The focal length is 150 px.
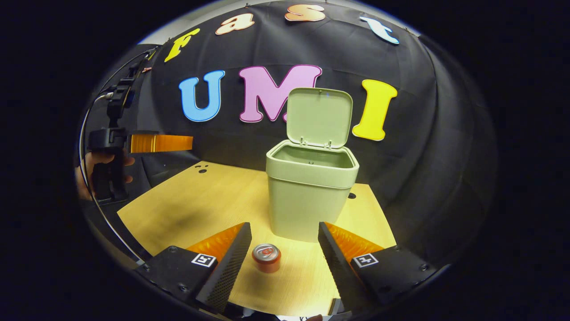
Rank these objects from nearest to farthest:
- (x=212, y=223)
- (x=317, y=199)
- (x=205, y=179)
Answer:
(x=317, y=199) → (x=212, y=223) → (x=205, y=179)

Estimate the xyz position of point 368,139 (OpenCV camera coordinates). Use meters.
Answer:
(0.357, -0.124, 0.530)

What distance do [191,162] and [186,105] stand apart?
1.498ft

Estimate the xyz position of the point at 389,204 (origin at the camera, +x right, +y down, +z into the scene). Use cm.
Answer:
(61.3, 25.9, 64.7)

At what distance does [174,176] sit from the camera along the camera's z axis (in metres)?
0.66

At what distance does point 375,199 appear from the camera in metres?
0.55

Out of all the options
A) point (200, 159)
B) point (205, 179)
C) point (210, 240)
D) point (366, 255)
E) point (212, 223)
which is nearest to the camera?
point (366, 255)

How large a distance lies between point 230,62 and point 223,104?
24.2 centimetres

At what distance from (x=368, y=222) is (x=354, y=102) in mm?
511

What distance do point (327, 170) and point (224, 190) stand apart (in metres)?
0.50

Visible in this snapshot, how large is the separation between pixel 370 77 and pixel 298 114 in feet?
1.19

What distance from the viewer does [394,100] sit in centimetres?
39.3

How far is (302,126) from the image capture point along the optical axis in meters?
0.42

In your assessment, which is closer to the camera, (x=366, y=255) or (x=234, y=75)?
(x=366, y=255)

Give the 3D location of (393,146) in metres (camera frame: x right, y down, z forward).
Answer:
(0.492, -0.097, 0.505)

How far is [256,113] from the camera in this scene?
1.896 feet

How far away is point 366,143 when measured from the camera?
1.777 feet

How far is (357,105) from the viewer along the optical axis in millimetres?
464

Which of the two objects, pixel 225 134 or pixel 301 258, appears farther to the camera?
pixel 225 134

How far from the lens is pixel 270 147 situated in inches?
26.20

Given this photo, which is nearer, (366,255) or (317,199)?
(366,255)

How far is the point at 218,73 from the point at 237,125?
31.8 cm

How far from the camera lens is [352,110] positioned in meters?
0.48
